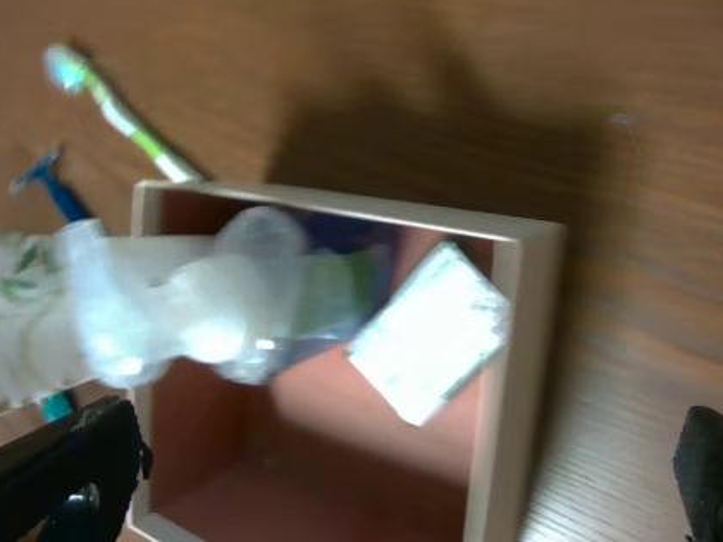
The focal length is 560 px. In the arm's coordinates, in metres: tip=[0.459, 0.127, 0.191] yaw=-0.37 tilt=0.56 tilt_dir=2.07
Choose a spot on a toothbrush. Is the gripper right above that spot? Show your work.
Toothbrush: at (71, 73)
Spot straight below the gripper: (578, 286)
Offset right in the image ≈ -0.360 m
Offset up in the image ≈ 0.135 m
Image right, in the arm's axes = (cos(yaw), sin(yaw)) = (cos(-0.37), sin(-0.37)) = (0.932, -0.362)
Image up, in the arm's axes = (-sin(yaw), cos(yaw)) = (0.362, 0.932)
Move = offset right × image right + offset up × image up = -0.360 × (0.932, -0.362) + 0.135 × (0.362, 0.932) = (-0.287, 0.256) m
Target = tip + move = (0.459, 0.127) + (-0.287, 0.256) = (0.172, 0.383) m
Distance to move = √((-0.287)² + 0.256²) = 0.385 m
Lined up (within 0.02 m)? 0.385 ≥ 0.02, so no
